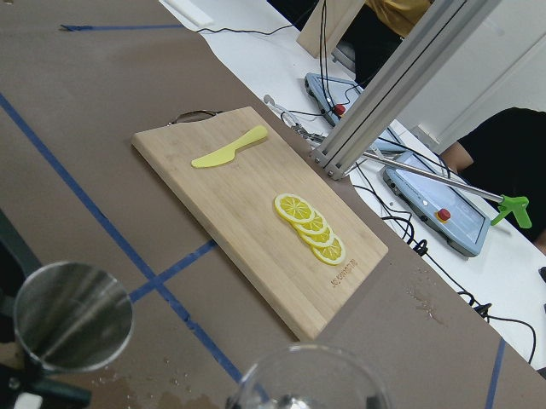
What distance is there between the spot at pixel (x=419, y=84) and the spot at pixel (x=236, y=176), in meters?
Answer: 0.282m.
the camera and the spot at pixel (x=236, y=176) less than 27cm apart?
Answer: No.
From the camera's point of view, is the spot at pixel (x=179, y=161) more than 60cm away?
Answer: No.
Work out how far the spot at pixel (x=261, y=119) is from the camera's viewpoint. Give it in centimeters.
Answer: 65.9cm.
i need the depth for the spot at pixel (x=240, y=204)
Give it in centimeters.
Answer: 50.8cm.
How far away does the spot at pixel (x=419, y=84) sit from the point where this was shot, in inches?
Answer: 21.5in.
